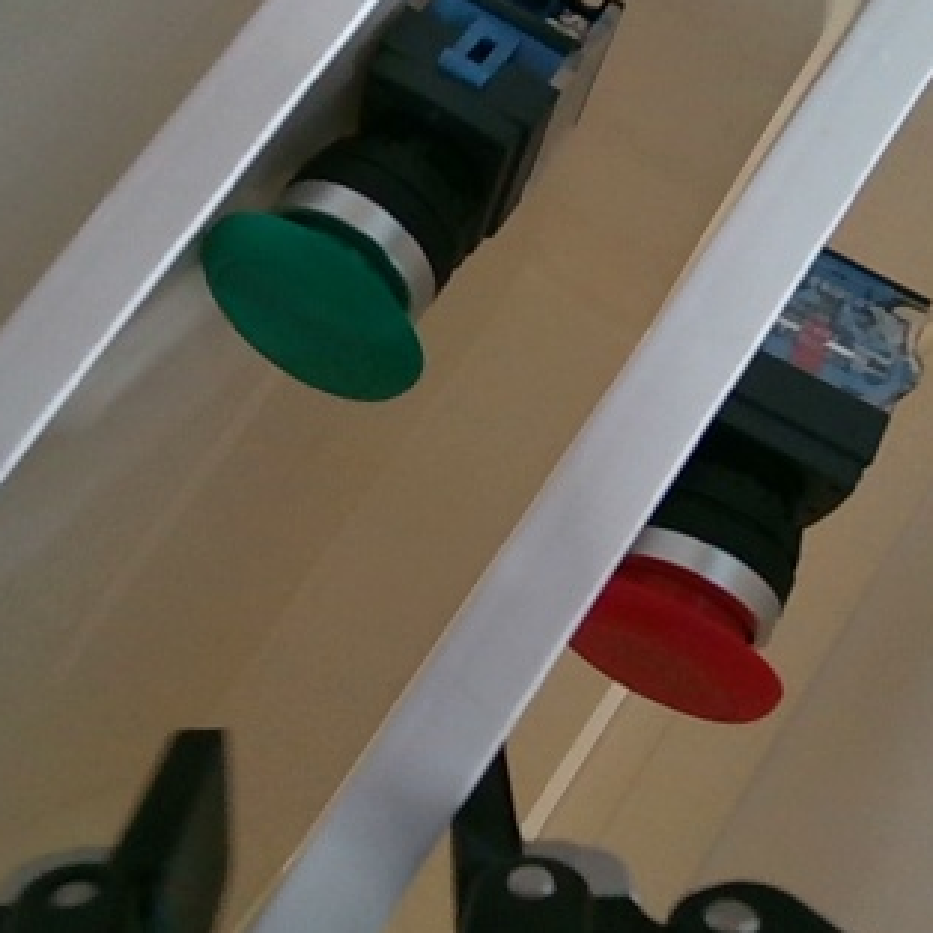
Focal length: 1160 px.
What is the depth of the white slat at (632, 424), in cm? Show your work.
Actual span ≈ 1.2 cm
Edge pixels: (599, 402), (683, 459)
Span in pixels = √((683 − 599)² + (459 − 402)²) = 102 px
Distance from the camera = focal length × actual span ÷ span in pixels = 1160 × 1.2 ÷ 102 = 13.6 cm
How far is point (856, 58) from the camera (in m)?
0.148
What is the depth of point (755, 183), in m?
0.143
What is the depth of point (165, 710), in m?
0.382
